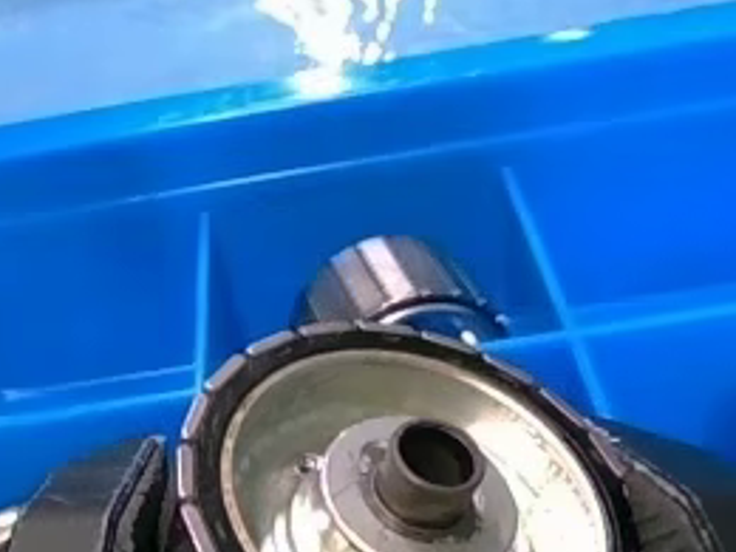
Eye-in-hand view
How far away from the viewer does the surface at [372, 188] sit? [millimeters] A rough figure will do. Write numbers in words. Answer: Two hundred one millimetres.
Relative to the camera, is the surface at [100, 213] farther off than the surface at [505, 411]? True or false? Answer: True.
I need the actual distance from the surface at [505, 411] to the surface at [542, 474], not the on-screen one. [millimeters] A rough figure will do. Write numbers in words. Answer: Seven millimetres.
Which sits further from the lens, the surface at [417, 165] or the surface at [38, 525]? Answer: The surface at [417, 165].
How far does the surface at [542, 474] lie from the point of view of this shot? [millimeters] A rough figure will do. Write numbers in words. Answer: Eighty-seven millimetres.
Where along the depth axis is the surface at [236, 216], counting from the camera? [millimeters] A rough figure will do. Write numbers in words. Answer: One hundred ninety-nine millimetres.
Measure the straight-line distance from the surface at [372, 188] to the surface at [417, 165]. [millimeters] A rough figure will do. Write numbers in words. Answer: Nine millimetres.
